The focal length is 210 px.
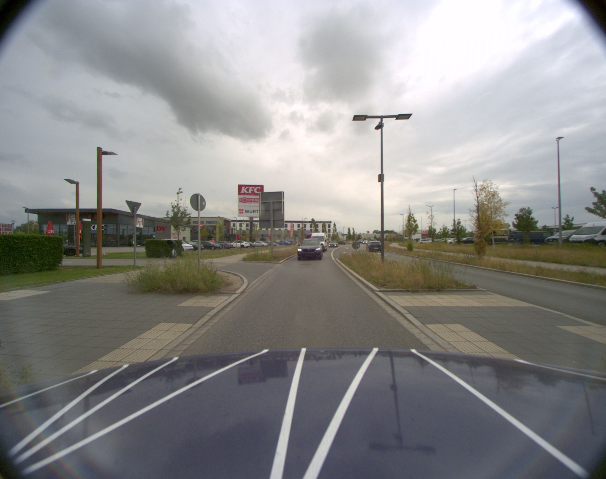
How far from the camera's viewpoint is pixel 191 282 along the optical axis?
618 centimetres

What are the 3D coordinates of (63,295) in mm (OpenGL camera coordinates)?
(-6748, -1492, -5973)

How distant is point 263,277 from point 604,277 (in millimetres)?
13772

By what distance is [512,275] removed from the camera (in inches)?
375

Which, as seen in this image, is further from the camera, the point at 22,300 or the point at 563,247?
the point at 563,247

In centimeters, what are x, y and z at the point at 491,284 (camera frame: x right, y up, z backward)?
(677, -155, -771)

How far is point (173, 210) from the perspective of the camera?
718 inches

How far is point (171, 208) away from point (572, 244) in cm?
3650

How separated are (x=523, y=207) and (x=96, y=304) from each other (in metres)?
35.6

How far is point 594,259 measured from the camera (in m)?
12.7

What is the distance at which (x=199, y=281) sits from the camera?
20.3 ft

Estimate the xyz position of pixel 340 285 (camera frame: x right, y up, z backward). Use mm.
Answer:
(1292, -1545, -7617)

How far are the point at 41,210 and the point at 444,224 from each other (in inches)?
2926

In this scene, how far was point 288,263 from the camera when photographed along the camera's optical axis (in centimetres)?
1514

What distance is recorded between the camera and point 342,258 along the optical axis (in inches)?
584

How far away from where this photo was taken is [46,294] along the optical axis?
599cm

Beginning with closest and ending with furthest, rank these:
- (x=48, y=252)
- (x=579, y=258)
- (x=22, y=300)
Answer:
1. (x=22, y=300)
2. (x=48, y=252)
3. (x=579, y=258)

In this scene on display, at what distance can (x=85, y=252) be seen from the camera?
650 inches

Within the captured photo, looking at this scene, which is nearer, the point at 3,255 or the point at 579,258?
the point at 3,255

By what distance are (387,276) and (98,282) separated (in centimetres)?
1051

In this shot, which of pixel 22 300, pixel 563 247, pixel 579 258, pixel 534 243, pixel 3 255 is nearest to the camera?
pixel 22 300

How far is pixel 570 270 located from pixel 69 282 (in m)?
22.2

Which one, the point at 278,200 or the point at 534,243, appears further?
the point at 534,243
